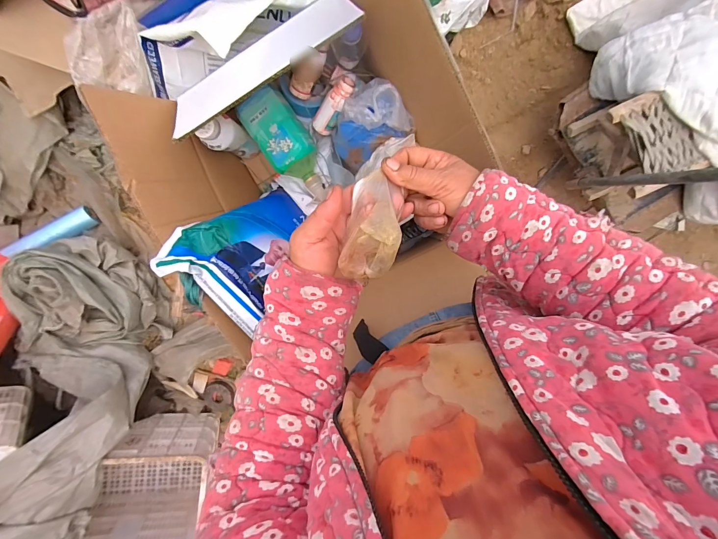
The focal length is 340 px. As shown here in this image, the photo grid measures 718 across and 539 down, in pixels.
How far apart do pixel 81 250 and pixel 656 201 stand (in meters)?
1.762

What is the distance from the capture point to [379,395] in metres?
0.307

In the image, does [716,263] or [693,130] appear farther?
[716,263]

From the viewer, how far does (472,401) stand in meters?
0.271

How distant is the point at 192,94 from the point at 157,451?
110.7cm

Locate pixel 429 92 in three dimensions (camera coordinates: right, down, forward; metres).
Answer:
(0.101, -0.255, 0.485)

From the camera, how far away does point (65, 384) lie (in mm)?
1133

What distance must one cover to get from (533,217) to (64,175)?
153.9 cm

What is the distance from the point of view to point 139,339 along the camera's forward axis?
1.214 m

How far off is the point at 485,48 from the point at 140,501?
205.5 cm

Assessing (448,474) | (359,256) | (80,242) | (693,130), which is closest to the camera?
(448,474)

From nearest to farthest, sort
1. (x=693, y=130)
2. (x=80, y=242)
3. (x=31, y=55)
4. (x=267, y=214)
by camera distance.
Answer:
(x=267, y=214) < (x=693, y=130) < (x=31, y=55) < (x=80, y=242)

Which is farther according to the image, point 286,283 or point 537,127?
point 537,127

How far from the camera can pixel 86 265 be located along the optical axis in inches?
43.74

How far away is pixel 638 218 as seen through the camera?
1001mm

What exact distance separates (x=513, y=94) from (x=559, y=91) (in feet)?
0.489

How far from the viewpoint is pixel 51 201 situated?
1.236m

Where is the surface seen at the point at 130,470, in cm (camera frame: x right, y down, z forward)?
(-86.9, 76.5, 128.2)

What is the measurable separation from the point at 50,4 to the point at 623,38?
1395 mm

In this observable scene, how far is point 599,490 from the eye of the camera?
168 mm

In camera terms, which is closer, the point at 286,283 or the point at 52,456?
the point at 286,283

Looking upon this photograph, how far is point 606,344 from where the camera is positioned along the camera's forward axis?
233mm

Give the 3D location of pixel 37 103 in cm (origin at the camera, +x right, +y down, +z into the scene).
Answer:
(-101.0, -52.0, 105.8)
